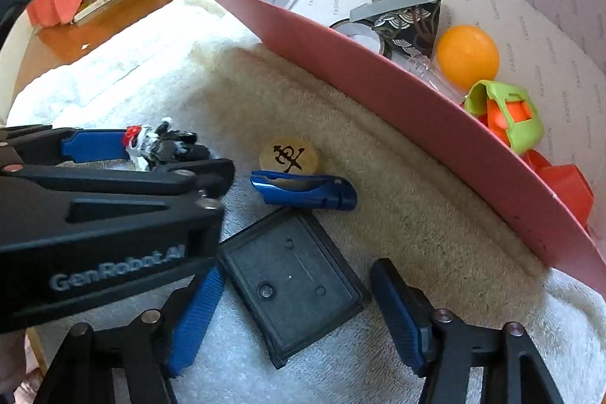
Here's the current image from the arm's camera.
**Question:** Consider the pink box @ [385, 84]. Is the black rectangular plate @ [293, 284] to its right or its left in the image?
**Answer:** left

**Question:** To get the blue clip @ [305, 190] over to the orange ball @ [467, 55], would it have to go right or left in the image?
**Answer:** right

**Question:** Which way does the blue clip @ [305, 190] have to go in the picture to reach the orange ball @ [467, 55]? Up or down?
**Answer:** up

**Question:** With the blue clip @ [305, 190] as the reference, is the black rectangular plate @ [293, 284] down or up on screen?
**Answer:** down

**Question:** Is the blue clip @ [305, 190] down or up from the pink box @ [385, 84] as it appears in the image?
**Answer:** down

